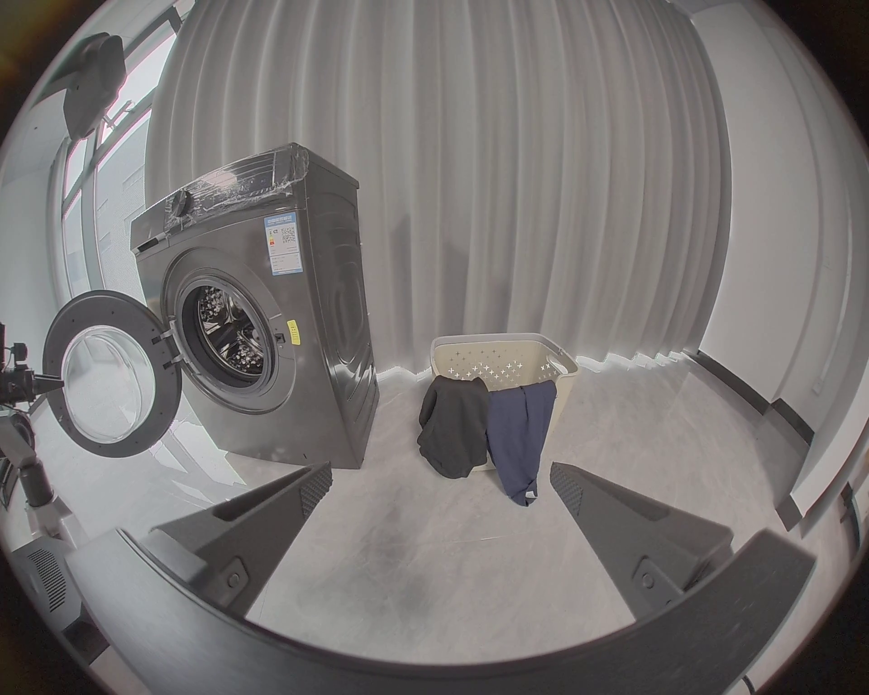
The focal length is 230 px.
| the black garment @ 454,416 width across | 150 millimetres |
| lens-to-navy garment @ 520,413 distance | 512 millimetres |
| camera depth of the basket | 769 millimetres |
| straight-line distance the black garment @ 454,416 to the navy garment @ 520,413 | 156 millimetres |
